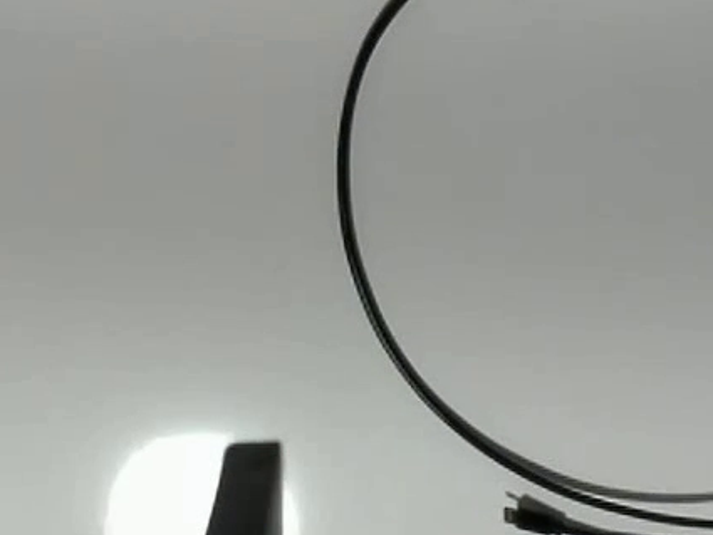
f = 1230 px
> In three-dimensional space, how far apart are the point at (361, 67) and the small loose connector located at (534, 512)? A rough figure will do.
19 cm.
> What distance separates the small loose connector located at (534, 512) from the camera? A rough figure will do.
48 cm.
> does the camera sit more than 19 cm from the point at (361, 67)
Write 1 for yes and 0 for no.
1
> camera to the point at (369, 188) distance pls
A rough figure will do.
45 cm.
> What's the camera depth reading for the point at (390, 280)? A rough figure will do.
46 cm.
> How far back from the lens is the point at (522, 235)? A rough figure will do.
45 cm.
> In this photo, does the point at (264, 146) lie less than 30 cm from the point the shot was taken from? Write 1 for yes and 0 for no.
0
